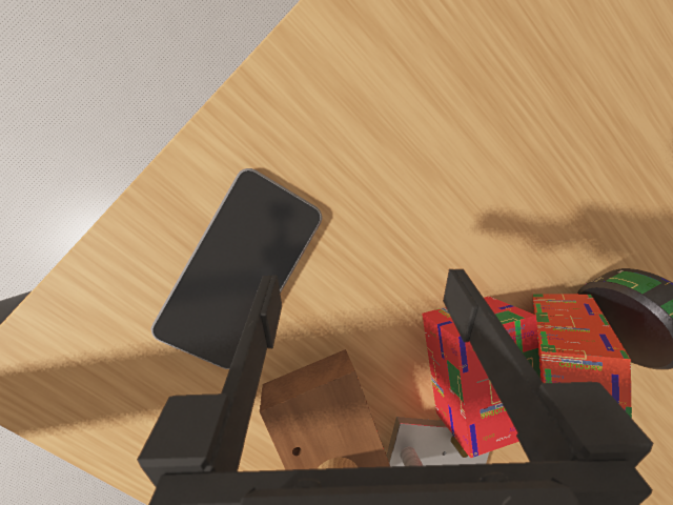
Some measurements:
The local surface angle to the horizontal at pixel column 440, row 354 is 90°.
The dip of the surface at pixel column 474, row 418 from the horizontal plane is 0°.
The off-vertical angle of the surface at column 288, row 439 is 90°.
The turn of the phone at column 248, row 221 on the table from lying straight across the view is 59°.
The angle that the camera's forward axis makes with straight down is 13°.
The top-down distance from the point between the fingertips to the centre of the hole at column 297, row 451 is 16 centimetres.
